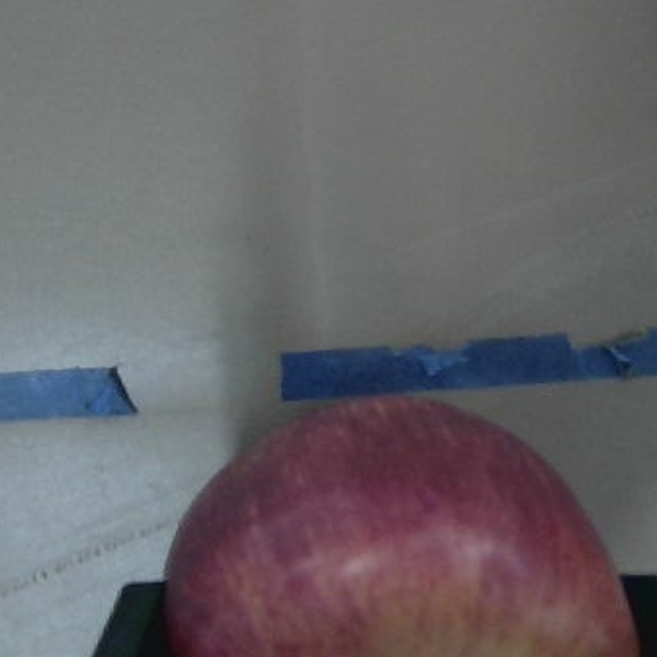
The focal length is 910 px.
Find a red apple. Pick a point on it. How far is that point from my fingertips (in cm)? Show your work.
Where the fingertips would meet: pixel (387, 614), depth ≈ 16.0 cm
Red apple: pixel (392, 585), depth ≈ 12.7 cm
Ahead = object depth - fingertip depth = 12.7 - 16.0 = -3.3 cm
Right of the fingertips ≈ -0.2 cm
Down from the fingertips ≈ -1.6 cm
Straight-line distance = √(ahead² + right² + down²) = √((-3.3)² + (-0.2)² + (-1.6)²) = 3.7 cm
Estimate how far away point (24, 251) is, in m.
0.188
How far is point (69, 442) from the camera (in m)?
0.190
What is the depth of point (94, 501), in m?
0.190
